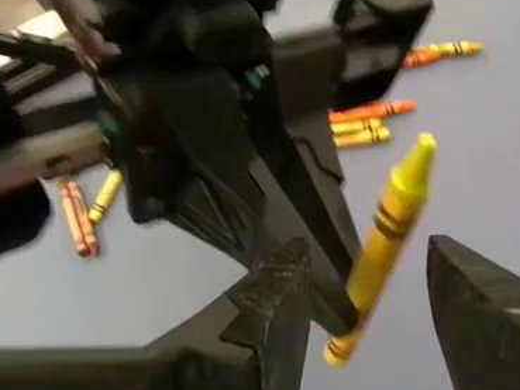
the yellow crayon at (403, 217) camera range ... 10.3 centimeters
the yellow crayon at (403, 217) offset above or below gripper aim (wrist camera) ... 1.3 centimeters up
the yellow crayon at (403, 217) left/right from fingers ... 0.8 centimeters to the right
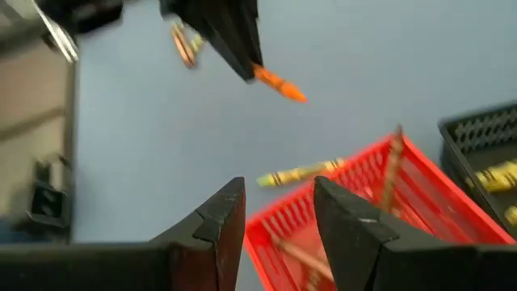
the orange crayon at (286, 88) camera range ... 16.4 centimeters
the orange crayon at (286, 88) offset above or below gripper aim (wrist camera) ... 3.1 centimeters up
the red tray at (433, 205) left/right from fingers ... 12.9 centimeters to the right
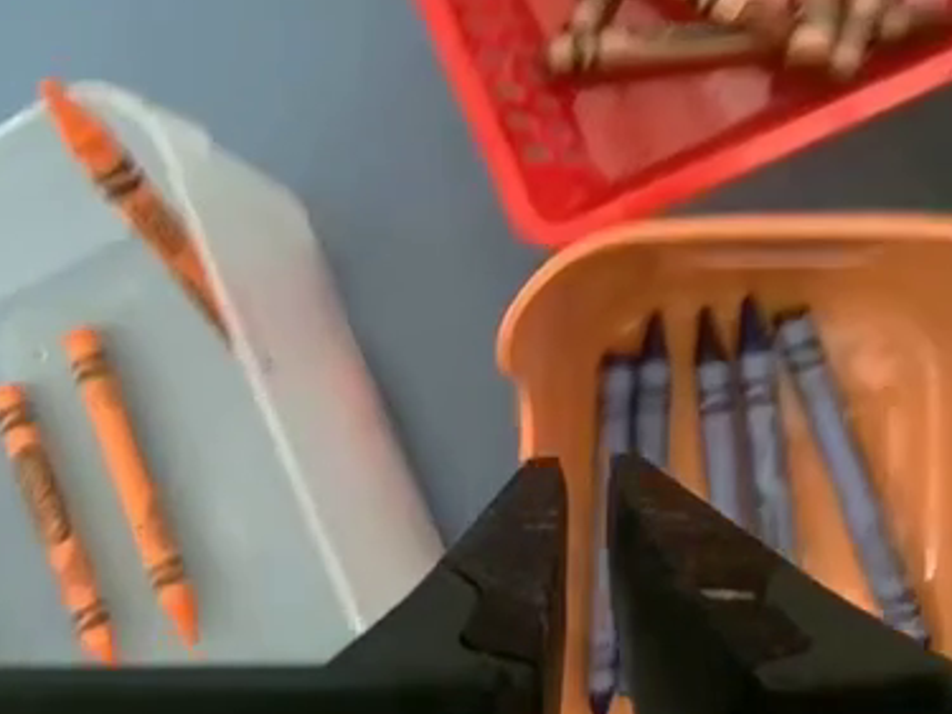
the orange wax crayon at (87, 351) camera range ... 22.6 centimeters
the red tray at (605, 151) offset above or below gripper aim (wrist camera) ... 3.2 centimeters up
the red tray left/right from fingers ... 1.1 centimeters to the right
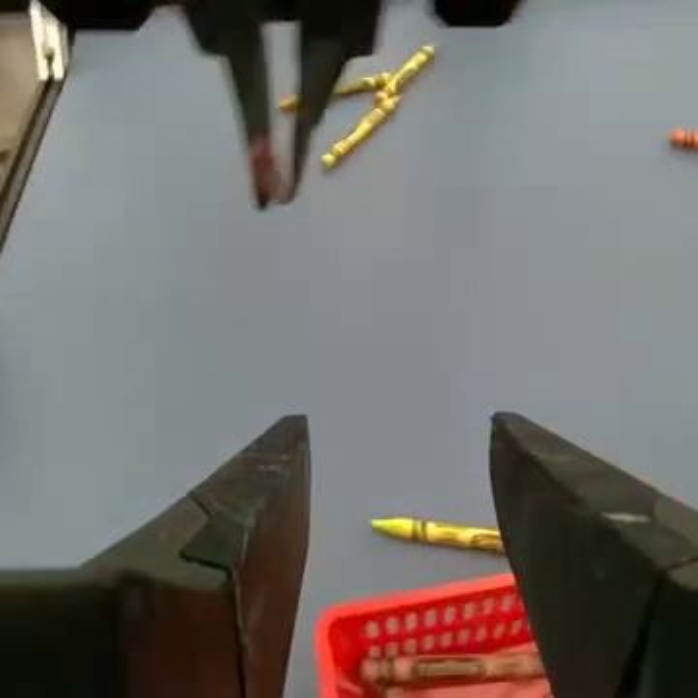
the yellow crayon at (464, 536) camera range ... 27.5 centimeters
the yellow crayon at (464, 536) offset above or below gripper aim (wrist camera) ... 11.7 centimeters down
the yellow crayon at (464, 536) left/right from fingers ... 4.4 centimeters to the right
